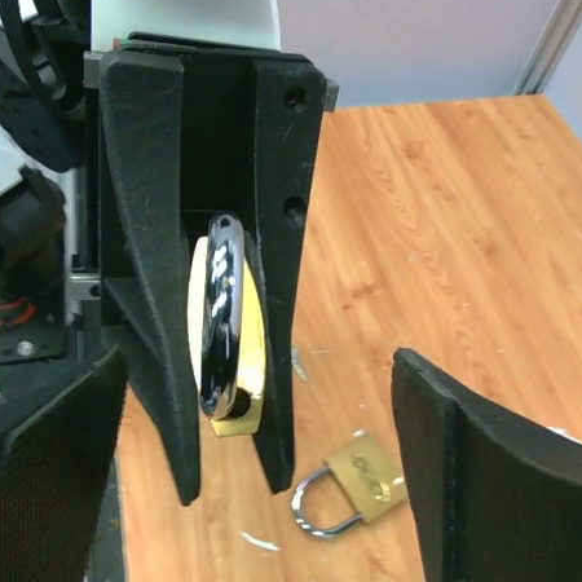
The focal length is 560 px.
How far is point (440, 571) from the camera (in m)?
0.104
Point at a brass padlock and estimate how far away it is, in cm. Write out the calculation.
Pixel: (365, 472)
Endpoints: (302, 527), (391, 460)
Apparent size = √((391 - 302)² + (527 - 460)²) = 111 px
Real size ≈ 10.3 cm
Depth = focal length · real size / apparent size = 560 · 10.3 / 111 = 52.0 cm
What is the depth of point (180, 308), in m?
0.155
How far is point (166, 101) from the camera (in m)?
0.151
